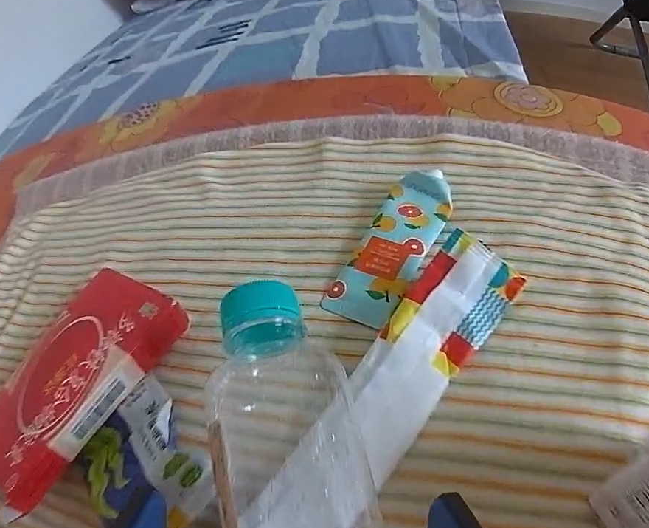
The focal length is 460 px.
Can you tell if the surface at <265, 11> is more than 40 centimetres away from the camera?
yes
Given the surface at <448, 301> and the surface at <140, 224>, return the one farther from the camera.
the surface at <140, 224>
Which is nearer to us in this shot, the surface at <564, 365> or the surface at <339, 50>?
the surface at <564, 365>
Which lies at a shorter distance from the camera: the surface at <392, 389> or the surface at <220, 108>?
the surface at <392, 389>
Compute the norm of the vector from the surface at <140, 224> to the surface at <392, 389>.
about 22.0 centimetres
